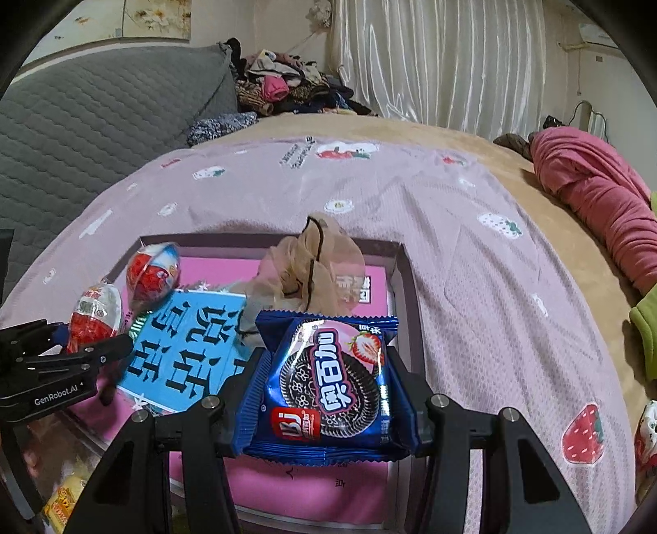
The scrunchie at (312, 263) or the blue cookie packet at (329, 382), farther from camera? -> When the scrunchie at (312, 263) and the blue cookie packet at (329, 382) are compared by camera distance, the farther is the scrunchie.
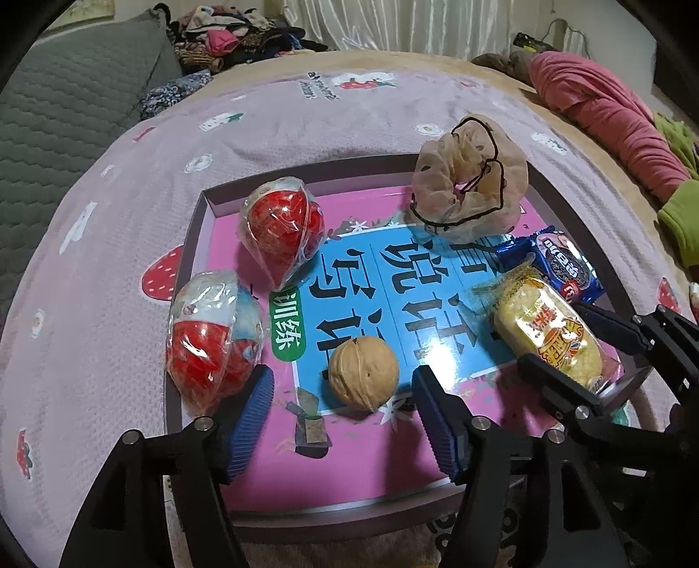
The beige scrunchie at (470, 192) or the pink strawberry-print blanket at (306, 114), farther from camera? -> When the beige scrunchie at (470, 192) and the pink strawberry-print blanket at (306, 114) are compared by camera distance, the farther is the pink strawberry-print blanket.
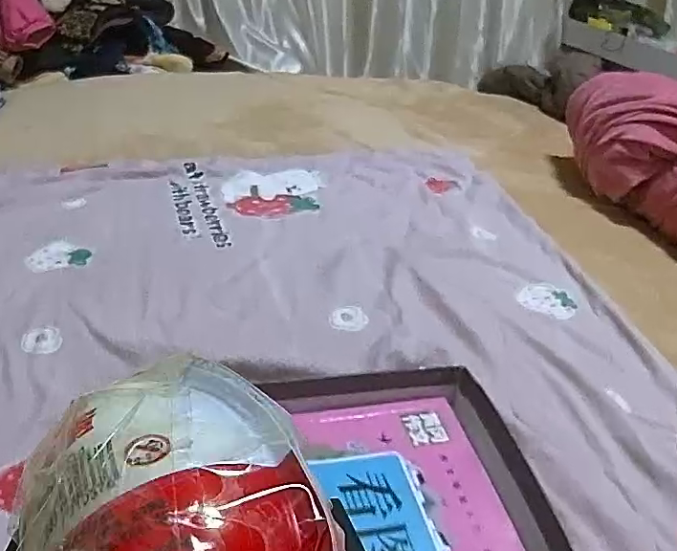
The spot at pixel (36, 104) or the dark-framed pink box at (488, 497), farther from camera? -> When the spot at pixel (36, 104) and the dark-framed pink box at (488, 497) are compared by camera distance, the farther is the spot at pixel (36, 104).
